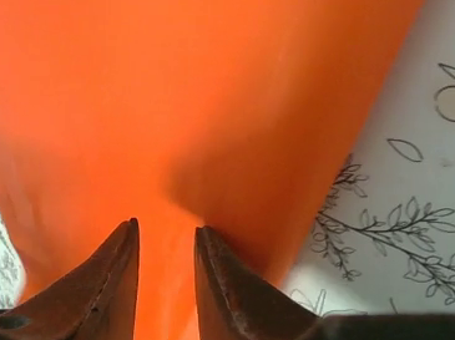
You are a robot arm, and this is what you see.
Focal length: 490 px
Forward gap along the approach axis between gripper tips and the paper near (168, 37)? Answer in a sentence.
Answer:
Along where the gripper points, the separation between its tips and the paper near (168, 37) is 1.5 in.
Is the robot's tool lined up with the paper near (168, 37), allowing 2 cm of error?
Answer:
no
